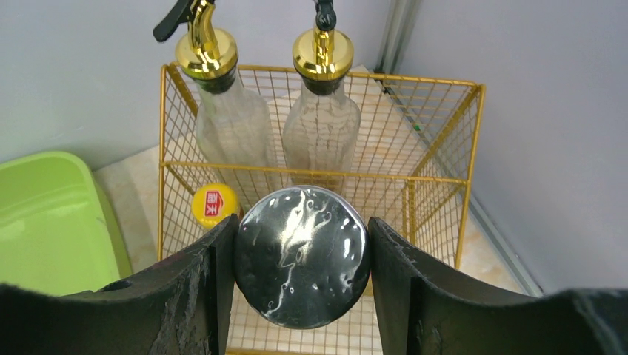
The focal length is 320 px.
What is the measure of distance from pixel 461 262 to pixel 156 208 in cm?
43.3

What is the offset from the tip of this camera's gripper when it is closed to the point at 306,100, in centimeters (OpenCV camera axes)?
(-0.2, -7.5, 6.9)

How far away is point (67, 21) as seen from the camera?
0.999 feet

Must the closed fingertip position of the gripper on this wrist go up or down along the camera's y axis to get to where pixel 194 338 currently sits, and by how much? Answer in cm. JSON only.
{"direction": "down", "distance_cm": 2.0}

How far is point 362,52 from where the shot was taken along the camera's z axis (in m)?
0.531

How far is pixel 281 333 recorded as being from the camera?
15.62 inches

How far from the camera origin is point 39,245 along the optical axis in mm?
437

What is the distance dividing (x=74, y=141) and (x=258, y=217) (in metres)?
0.431

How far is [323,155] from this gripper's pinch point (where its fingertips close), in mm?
114

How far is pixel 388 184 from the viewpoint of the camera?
0.451m

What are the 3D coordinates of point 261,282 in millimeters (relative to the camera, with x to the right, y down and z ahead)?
(-20, 39, 120)

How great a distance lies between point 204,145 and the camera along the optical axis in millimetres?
248

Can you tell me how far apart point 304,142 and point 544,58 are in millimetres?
257

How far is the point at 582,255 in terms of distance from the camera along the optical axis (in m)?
0.354

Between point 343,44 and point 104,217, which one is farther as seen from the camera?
point 104,217

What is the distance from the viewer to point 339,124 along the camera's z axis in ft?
0.763

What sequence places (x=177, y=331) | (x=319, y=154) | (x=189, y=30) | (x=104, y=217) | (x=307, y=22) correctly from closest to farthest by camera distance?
(x=177, y=331) → (x=189, y=30) → (x=319, y=154) → (x=104, y=217) → (x=307, y=22)

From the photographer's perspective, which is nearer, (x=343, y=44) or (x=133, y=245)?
(x=343, y=44)

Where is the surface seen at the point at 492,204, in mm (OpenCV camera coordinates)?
(256, 36, 459)

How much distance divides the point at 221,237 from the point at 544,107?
1.185 feet

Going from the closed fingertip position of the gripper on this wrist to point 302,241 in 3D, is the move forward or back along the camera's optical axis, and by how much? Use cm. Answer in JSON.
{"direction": "back", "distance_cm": 2.5}

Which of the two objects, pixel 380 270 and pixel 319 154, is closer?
pixel 380 270

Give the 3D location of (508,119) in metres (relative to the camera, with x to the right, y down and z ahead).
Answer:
(0.232, -0.072, 0.379)

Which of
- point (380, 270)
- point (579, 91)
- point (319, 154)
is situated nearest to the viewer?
point (380, 270)

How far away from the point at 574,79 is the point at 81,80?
51.0 centimetres

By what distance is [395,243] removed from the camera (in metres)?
0.108

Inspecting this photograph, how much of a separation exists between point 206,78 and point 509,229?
1.444ft
